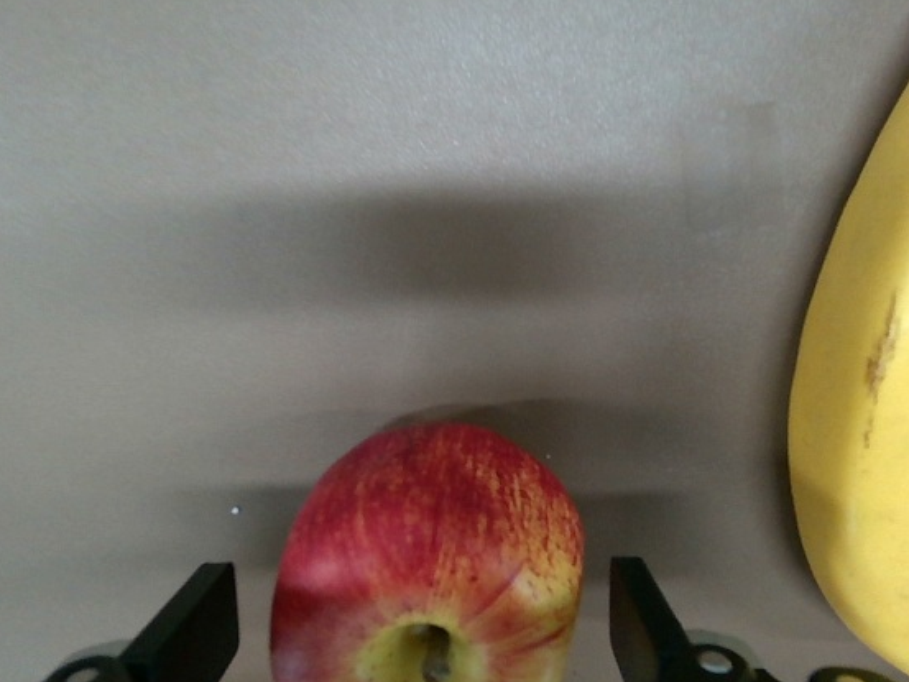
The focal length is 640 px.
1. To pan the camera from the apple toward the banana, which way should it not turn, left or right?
left
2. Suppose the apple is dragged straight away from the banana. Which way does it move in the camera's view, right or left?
left
